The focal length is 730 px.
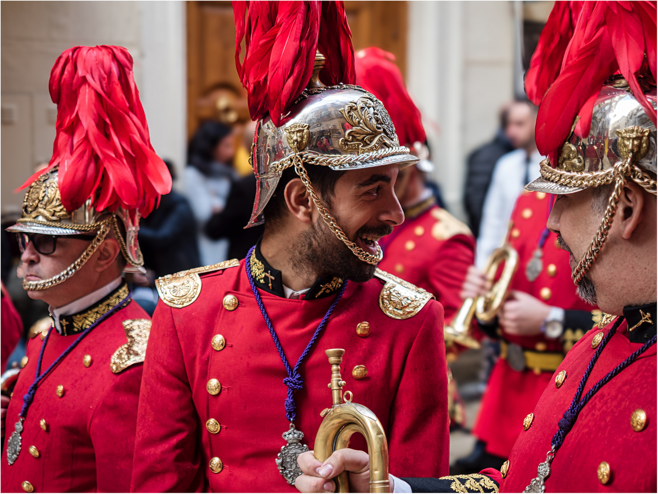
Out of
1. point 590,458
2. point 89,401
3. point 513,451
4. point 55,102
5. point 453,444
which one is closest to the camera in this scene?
point 590,458

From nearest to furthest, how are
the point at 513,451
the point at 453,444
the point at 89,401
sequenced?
the point at 513,451
the point at 89,401
the point at 453,444

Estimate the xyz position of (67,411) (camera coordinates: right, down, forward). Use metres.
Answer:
(-1.10, 0.69, 3.06)

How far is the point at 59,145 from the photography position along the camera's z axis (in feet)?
11.3

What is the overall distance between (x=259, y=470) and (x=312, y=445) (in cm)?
21

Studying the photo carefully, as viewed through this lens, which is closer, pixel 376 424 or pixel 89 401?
pixel 376 424

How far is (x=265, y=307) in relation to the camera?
2.67 metres

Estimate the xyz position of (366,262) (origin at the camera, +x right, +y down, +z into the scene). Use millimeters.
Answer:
(132, 54, 2586)

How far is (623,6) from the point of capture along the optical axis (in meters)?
2.12

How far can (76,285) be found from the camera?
3334 millimetres

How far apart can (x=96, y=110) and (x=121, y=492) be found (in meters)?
1.68

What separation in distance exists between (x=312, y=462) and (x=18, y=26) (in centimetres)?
612

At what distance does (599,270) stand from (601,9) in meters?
0.79

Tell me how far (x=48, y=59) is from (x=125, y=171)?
4.35m

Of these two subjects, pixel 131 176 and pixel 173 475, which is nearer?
pixel 173 475

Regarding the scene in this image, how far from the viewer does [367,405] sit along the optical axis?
2527mm

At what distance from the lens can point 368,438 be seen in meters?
1.99

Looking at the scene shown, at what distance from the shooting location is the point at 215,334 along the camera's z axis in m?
2.68

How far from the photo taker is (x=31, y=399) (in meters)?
3.27

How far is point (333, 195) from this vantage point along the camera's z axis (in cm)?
259

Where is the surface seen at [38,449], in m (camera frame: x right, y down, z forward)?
(-1.24, 0.86, 3.10)

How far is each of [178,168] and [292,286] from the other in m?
6.06

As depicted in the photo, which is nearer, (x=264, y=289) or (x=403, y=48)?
(x=264, y=289)
